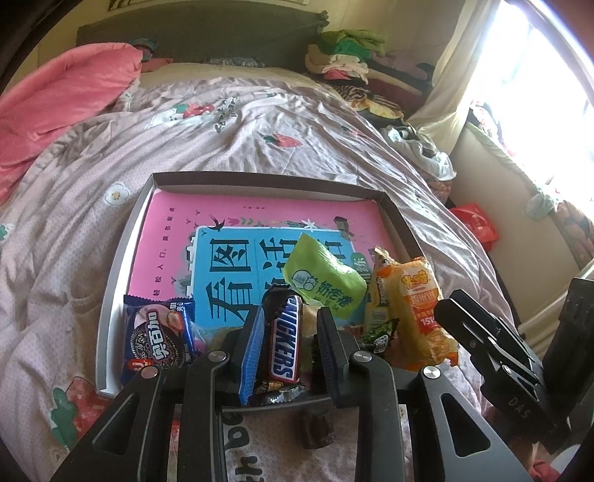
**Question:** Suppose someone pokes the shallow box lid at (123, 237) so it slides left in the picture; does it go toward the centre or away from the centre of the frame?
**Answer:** Away from the centre

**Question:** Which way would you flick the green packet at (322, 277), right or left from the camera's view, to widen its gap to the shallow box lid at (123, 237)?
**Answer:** Right

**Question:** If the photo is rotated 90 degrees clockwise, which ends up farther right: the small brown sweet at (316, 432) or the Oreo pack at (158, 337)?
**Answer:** The Oreo pack

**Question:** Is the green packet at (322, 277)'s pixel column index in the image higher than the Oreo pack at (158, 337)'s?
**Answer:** Yes

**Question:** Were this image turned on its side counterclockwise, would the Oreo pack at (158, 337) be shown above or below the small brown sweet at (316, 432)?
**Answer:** Below

